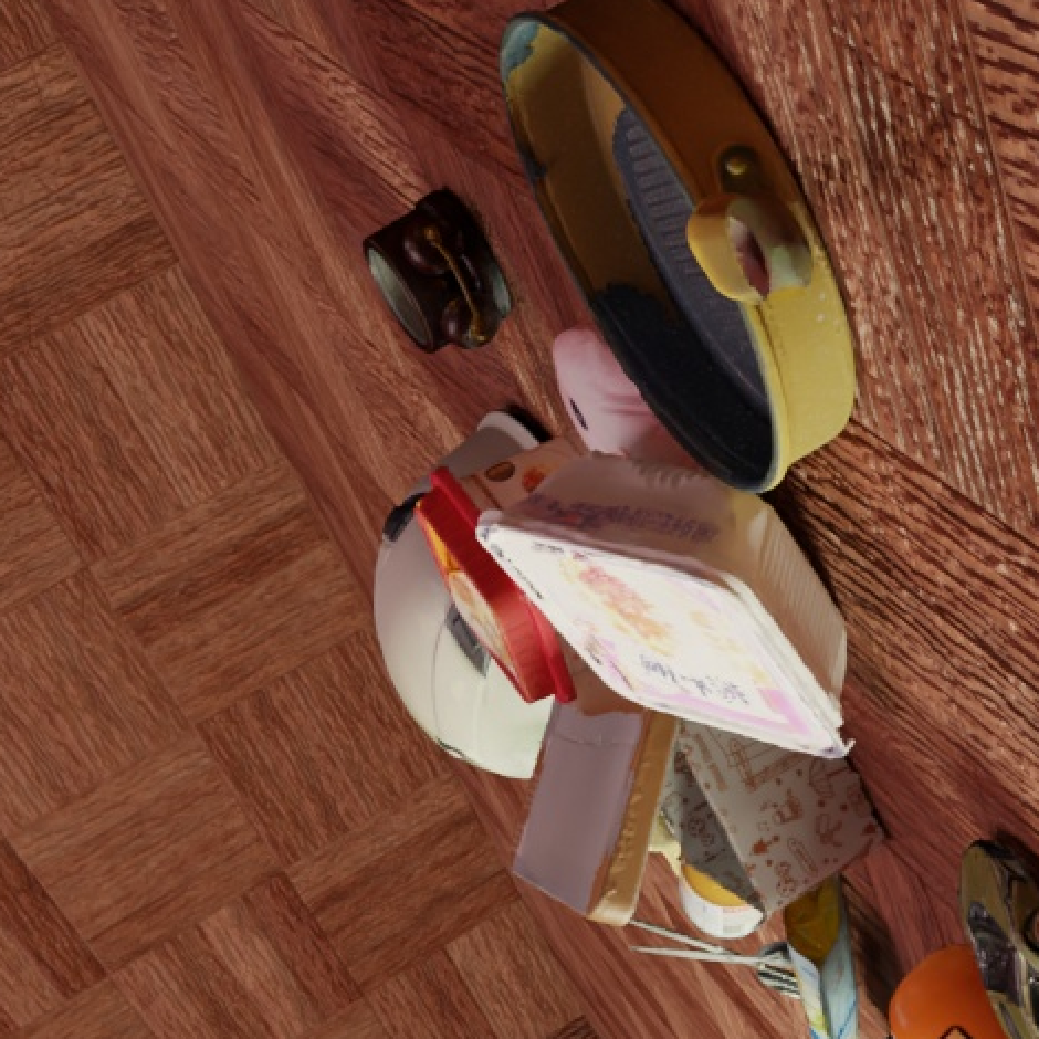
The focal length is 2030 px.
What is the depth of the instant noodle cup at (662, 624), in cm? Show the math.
Edges: (477, 531), (848, 645)
True size ≈ 17.2 cm
Apparent size = √((848 − 477)² + (645 − 531)²) = 388 px
Depth = focal length × true size / apparent size = 2030 × 17.2 / 388 = 90.0 cm
